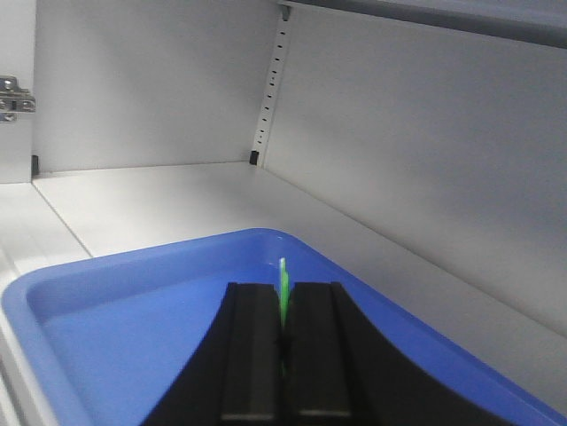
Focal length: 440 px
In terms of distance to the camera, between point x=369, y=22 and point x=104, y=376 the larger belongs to point x=369, y=22.
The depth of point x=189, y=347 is 30.7 cm.
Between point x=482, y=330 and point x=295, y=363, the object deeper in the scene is point x=482, y=330.
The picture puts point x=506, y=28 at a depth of 46.0 cm.
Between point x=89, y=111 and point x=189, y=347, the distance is 36.0 cm.
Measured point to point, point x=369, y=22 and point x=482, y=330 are 40.0 cm apart.
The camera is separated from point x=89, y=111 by 54.2 cm.
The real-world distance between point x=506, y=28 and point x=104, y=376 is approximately 48.5 cm.
